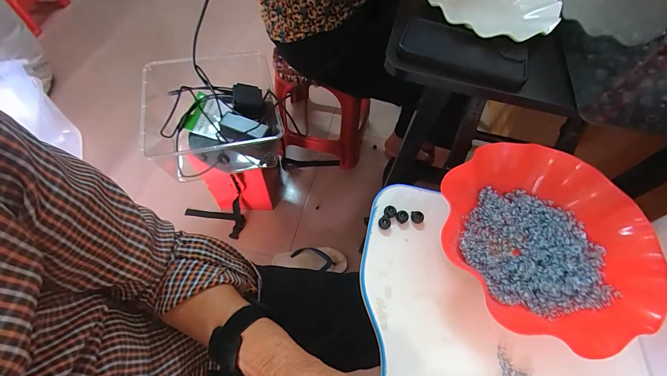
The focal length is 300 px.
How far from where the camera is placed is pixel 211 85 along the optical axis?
2.633ft

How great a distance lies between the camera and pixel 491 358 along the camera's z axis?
312 mm

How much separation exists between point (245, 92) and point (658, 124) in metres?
0.836

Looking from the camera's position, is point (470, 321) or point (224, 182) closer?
point (470, 321)

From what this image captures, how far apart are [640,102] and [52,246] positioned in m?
0.535

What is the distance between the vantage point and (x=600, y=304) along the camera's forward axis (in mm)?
309

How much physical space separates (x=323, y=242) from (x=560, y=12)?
2.830ft

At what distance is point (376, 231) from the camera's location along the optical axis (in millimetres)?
376

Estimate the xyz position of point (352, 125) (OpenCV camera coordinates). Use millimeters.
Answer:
(65, -216, 1041)

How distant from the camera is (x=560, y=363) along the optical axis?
31.5cm

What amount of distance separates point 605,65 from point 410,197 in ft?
0.833

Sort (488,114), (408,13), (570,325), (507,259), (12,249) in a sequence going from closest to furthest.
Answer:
(12,249) → (570,325) → (507,259) → (408,13) → (488,114)

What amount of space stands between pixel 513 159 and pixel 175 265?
416mm

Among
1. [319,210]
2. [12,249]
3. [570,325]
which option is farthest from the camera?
[319,210]

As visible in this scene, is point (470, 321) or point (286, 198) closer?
point (470, 321)

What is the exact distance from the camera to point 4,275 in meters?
0.167

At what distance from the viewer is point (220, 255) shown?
0.350 meters

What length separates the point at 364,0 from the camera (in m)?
0.671

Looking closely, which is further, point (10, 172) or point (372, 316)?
point (372, 316)

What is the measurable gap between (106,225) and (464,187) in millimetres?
368

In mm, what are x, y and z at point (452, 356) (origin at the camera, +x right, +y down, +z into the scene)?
(124, 176, 312)

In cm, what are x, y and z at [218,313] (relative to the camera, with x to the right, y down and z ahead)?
(-11.3, 12.2, 29.2)

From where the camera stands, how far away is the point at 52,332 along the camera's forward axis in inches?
8.65
